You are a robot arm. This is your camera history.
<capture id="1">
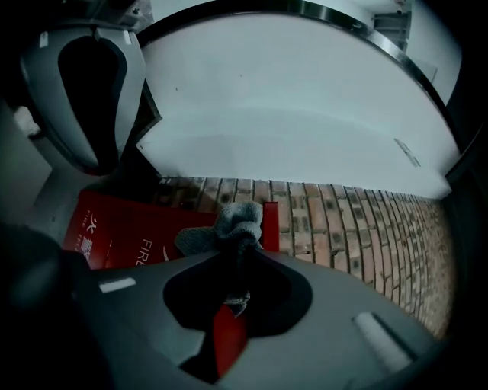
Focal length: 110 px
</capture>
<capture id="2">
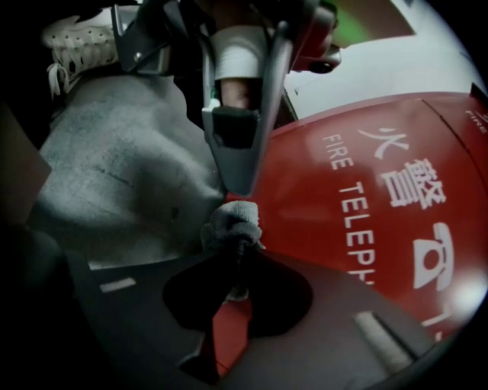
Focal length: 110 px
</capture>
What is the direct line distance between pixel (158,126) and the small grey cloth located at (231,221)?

~6.9 in

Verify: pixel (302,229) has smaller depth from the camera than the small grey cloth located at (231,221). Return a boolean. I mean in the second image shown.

true

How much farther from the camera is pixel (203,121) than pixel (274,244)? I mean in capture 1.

~7.3 in

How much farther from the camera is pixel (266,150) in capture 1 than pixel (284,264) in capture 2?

10.0 in

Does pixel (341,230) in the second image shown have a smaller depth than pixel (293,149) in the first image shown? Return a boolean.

true

